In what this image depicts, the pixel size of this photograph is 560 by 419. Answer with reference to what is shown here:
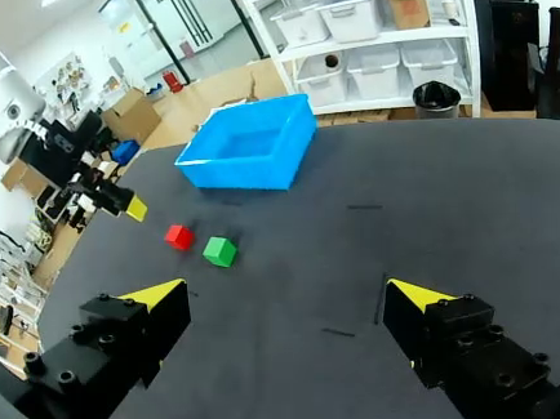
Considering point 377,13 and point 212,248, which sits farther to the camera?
point 377,13

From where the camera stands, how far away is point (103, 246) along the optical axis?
56.2 centimetres

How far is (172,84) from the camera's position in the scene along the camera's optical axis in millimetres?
3717

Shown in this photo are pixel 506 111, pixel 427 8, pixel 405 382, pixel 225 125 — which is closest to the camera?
pixel 405 382

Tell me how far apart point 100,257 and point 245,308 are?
450mm

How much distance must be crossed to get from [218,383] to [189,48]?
13.976ft

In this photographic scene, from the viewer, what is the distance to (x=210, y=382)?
27.1 cm

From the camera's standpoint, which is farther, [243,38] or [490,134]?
[243,38]

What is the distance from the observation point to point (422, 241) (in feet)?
0.890

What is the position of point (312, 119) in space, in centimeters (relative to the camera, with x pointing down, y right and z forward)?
(-16.0, 5.7, 46.5)

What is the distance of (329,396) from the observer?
0.705 feet

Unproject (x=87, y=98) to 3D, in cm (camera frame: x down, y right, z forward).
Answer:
(-187.8, -350.0, 368.3)

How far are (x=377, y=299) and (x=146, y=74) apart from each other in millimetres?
5135

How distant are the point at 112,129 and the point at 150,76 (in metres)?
1.519

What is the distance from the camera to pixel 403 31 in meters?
0.995

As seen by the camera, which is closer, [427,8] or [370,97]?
[427,8]

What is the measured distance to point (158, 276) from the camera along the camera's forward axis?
42.0 cm

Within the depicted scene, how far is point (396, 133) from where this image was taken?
0.393m

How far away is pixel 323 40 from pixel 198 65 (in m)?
3.063

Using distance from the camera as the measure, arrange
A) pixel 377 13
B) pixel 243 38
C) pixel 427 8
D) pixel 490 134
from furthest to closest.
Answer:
pixel 243 38 > pixel 377 13 > pixel 427 8 > pixel 490 134

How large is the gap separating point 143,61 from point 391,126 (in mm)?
4885

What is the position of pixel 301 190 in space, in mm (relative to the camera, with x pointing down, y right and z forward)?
(-29, 31, 405)

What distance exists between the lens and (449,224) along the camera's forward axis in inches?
10.47
